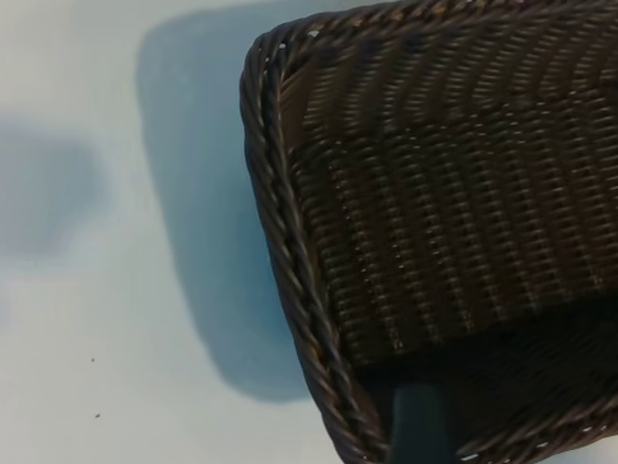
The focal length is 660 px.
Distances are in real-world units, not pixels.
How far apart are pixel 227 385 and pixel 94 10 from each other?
0.152 m

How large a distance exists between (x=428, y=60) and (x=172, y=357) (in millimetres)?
141

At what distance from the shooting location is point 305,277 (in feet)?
0.689

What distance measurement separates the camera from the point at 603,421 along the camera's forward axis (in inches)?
9.15

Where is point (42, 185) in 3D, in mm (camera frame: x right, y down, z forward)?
(-95, -17, 240)

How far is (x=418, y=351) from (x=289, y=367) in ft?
0.163

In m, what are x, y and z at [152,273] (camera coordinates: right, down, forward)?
(-0.057, 0.015, 0.243)

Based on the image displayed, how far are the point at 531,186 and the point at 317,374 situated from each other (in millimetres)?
132

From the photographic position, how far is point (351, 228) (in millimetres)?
258

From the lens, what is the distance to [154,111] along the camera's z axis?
25.5 centimetres

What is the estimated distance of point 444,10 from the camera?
0.216m

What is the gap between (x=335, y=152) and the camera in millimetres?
260

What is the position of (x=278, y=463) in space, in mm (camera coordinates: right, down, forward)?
(-11, 83, 242)

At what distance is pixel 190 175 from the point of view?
0.831 ft

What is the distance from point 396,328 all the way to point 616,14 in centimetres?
14.3

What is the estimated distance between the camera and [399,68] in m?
0.234

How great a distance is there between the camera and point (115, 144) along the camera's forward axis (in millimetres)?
249

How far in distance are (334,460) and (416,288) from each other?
7.1 cm
